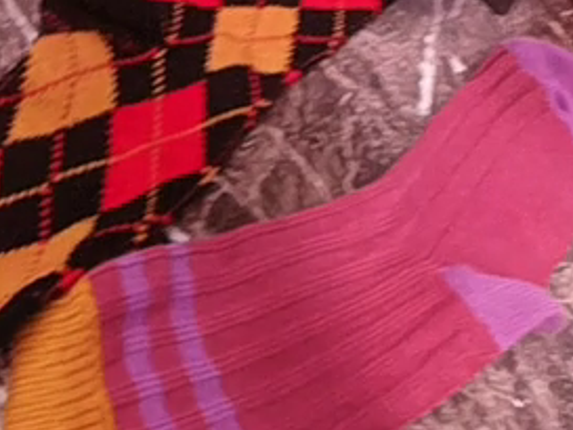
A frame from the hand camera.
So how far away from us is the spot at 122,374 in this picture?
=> 188 mm
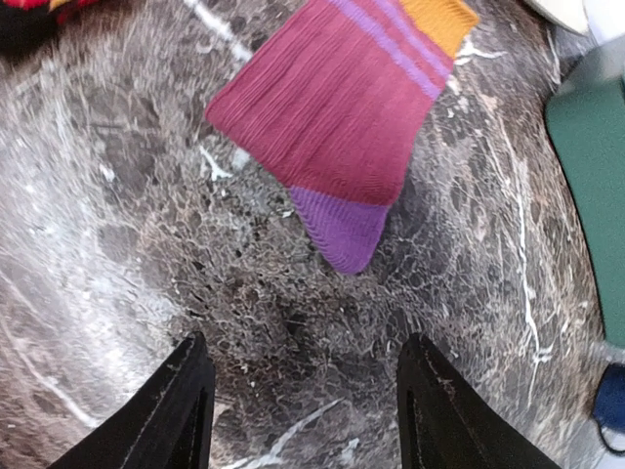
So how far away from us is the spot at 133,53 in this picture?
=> 122 mm
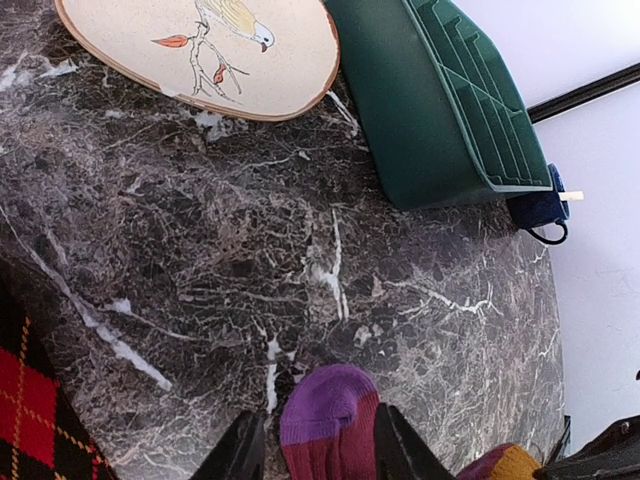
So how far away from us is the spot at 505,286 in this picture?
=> 390 mm
